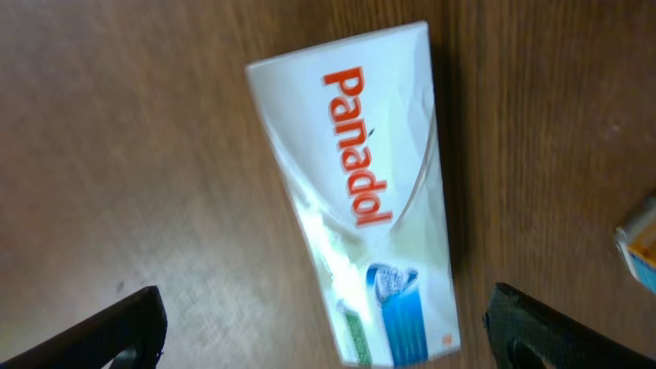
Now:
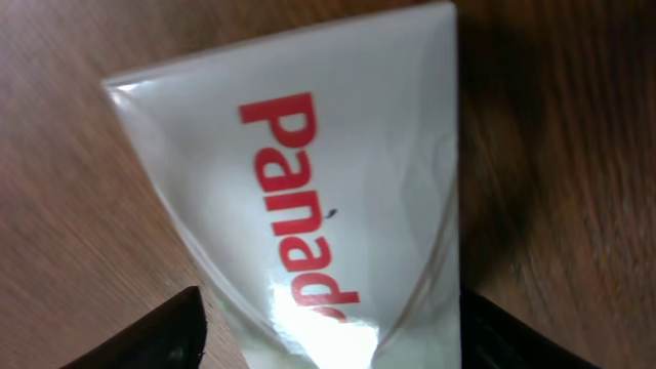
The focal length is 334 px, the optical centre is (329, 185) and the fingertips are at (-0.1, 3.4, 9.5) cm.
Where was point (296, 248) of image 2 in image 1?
[351, 155]
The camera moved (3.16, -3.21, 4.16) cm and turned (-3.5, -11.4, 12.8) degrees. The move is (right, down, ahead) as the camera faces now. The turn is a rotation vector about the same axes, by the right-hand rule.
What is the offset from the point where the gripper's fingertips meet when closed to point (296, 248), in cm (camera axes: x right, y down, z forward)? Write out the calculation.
Match in image 1: (351, 155)
Lens distortion: small
With the camera's turn undone = (351, 155) rotated by (3.5, 11.4, -12.8) degrees = (409, 121)
Disparity in y = 121 - 248 = -127 px
Pixels from centre = 121 - 185 = -64 px
Depth = (focal length × move down - pixels from centre × move ahead) / disparity = (334 × (-3.21) - (-64) × 4.16) / (-127) = (-1072.14 - (-266.24)) / (-127) = -805.9 / (-127) = 6.3 cm
Right of the camera = (x - centre x) × depth / focal length = (296 - 329) × 6.3 / 334 = -0.6 cm
Down from the camera = (y - centre y) × depth / focal length = (248 - 185) × 6.3 / 334 = 1.2 cm
Offset = (right, down, depth) - fingertips = (-0.6, 1.2, 6.3) - (-0.1, 3.4, 9.5) = (-0.5, -2.2, -3.2) cm
Between the fingers? no
